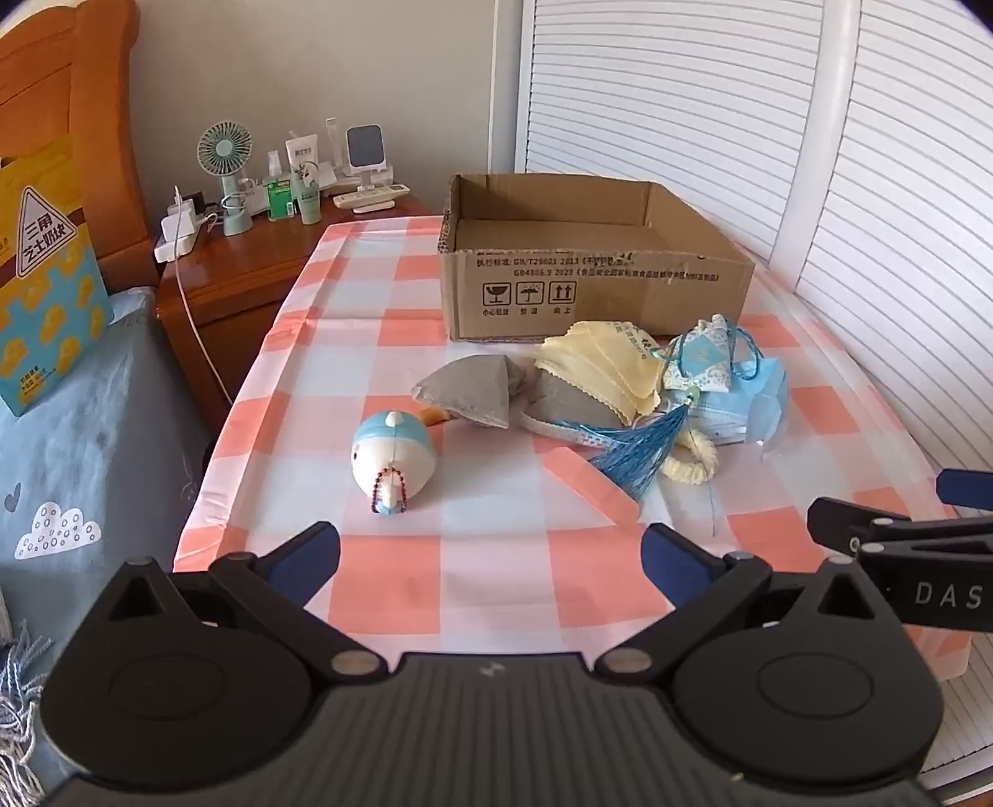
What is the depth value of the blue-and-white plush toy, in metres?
0.221 m.
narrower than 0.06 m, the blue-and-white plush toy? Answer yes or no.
Yes.
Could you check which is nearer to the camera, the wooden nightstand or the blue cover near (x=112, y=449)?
The blue cover.
